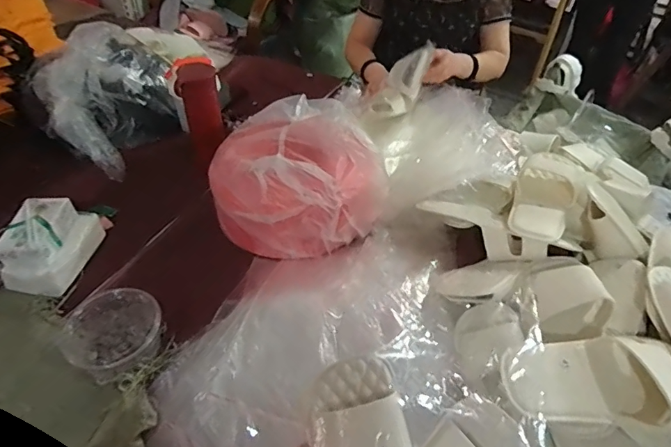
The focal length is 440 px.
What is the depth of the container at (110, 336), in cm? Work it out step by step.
Endpoints: (58, 336), (160, 336)
Real size ~ 13.8 cm
Size in pixels = 160 - 58 = 102 px
Depth = focal length * real size / size in pixels = 440 * 13.8 / 102 = 59.5 cm
